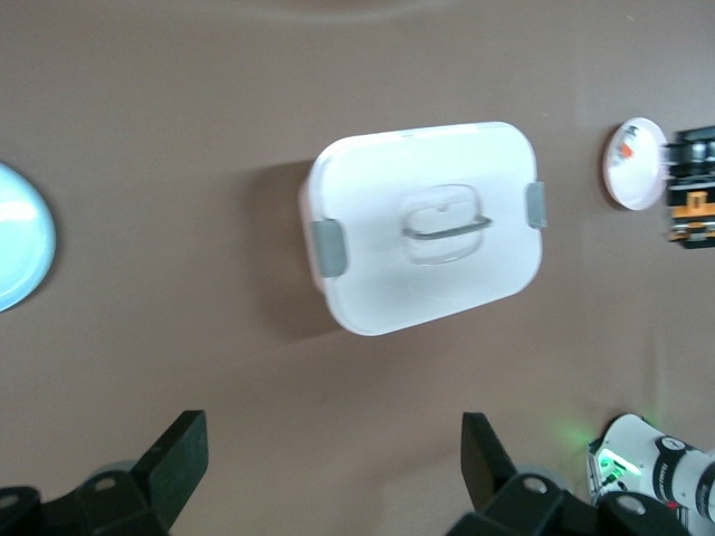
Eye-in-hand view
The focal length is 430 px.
The depth of the switch at pixel x=695, y=208 is 379 millimetres.
The depth of the box at pixel x=380, y=278 is 523 millimetres.
Lining my fingers up with the switch at pixel x=695, y=208 takes a sideways move of 305 millimetres to the right.
To bring the tool in line with the box at pixel x=380, y=278, nudge it right.
